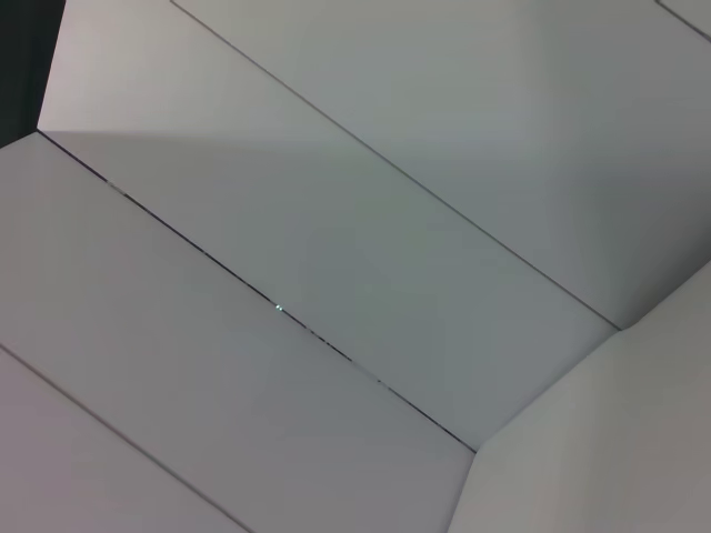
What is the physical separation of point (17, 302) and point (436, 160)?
685 mm

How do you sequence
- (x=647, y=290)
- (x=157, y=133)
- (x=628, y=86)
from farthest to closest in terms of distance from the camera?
(x=157, y=133) → (x=647, y=290) → (x=628, y=86)

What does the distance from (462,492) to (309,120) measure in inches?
27.67

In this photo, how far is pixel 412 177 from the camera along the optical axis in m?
1.044

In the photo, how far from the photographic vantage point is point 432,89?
0.964 m

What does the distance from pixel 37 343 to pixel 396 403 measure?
0.618 metres

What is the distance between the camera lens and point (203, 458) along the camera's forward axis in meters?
1.039

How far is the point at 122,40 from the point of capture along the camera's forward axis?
108.2 cm

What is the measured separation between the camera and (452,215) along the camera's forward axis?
105.4 centimetres

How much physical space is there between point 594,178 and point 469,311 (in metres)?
0.304

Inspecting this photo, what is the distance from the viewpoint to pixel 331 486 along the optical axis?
1102mm

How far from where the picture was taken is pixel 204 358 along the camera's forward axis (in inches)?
44.85

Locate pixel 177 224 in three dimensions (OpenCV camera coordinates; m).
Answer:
(-0.337, -0.080, 1.230)

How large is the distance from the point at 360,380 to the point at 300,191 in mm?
377

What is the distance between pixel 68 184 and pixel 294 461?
2.097 feet

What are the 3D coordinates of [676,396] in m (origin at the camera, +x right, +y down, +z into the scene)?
(0.355, 0.145, 0.768)

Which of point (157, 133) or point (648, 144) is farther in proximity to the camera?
point (157, 133)

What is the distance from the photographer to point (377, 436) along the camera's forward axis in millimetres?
1197

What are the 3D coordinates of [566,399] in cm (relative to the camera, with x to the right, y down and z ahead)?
(31.9, 20.4, 105.9)

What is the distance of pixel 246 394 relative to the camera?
1.132 meters

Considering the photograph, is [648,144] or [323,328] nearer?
[648,144]

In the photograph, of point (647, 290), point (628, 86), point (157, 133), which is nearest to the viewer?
point (628, 86)
